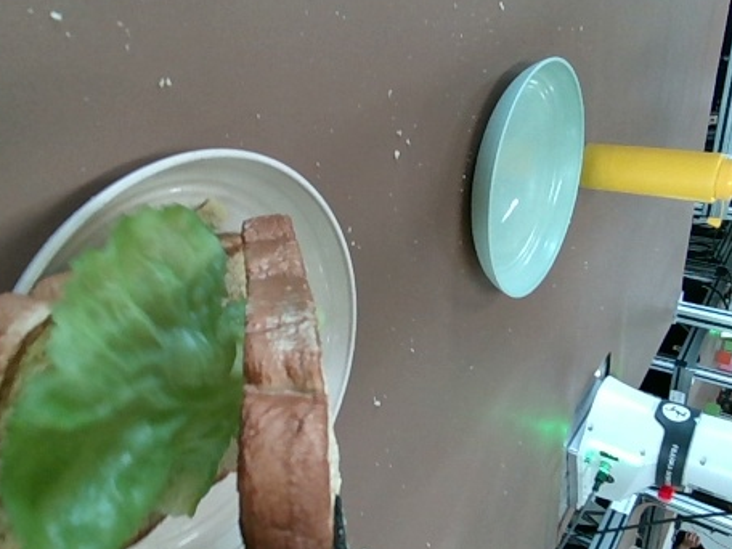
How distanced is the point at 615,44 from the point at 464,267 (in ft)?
1.223

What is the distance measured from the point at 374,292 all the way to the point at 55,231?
22.1cm

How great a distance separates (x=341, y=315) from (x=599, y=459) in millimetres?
741

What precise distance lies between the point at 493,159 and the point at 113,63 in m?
0.295

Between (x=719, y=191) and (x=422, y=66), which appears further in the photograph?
(x=719, y=191)

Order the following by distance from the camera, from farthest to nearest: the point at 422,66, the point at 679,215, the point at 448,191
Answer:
the point at 679,215, the point at 448,191, the point at 422,66

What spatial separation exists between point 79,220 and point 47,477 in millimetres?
88

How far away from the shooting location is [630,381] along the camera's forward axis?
4.036 feet

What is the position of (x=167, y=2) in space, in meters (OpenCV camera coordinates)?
(-0.078, -0.107, 0.243)

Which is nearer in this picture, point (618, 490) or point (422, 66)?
point (422, 66)

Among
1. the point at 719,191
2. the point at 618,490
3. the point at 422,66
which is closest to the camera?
the point at 422,66

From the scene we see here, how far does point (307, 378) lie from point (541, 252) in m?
0.484

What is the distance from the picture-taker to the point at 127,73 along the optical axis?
0.235 meters

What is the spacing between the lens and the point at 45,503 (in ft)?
0.594

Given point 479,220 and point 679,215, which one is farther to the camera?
point 679,215

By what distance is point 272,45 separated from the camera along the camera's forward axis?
0.292 m

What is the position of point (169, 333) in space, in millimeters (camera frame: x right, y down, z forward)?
(-63, 19, 196)

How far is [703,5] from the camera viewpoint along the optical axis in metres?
1.051

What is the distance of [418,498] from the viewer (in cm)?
52.8

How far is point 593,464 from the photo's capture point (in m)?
0.950

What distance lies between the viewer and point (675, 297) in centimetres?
148.7

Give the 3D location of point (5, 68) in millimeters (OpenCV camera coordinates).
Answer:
(-118, -67, 199)

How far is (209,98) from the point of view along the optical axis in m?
0.268
